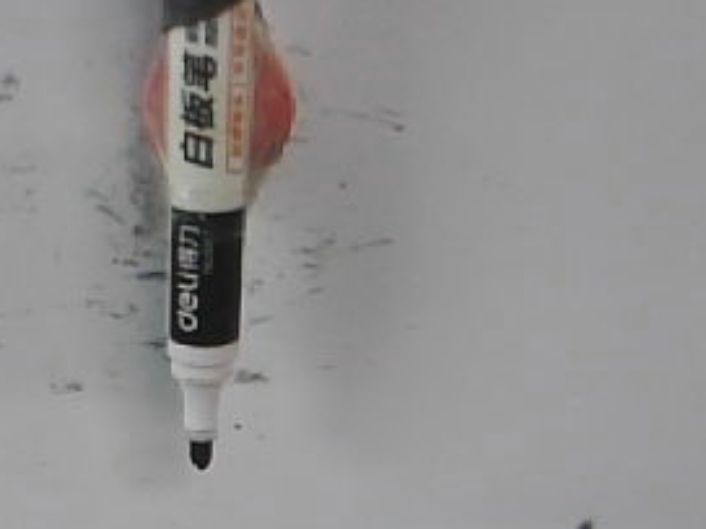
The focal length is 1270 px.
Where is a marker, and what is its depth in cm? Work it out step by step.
Location: (219, 86)
Opposite edges: (146, 129), (289, 129)
Apparent span = 289 - 146 = 143 px
Physical span ≈ 2.8 cm
Depth = focal length · physical span / apparent span = 1270 · 2.8 / 143 = 24.9 cm
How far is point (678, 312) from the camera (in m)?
0.28
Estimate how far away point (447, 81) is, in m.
0.26
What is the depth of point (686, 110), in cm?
25.9
